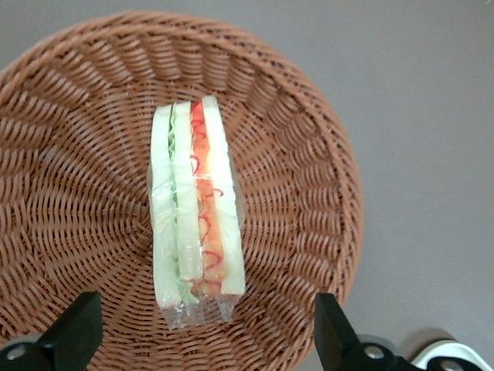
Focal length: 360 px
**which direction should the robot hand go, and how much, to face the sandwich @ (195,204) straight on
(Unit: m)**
That's 0.012 m to the left and 0.033 m up.

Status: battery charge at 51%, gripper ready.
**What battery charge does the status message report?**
51%

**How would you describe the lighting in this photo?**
Soft and fairly even

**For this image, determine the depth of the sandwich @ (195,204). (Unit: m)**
About 0.205 m.

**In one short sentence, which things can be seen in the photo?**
A wrapped sandwich in a round wicker basket on a gray surface, black gripper fingers, and part of a white object at the edge.

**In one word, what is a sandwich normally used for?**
Eating

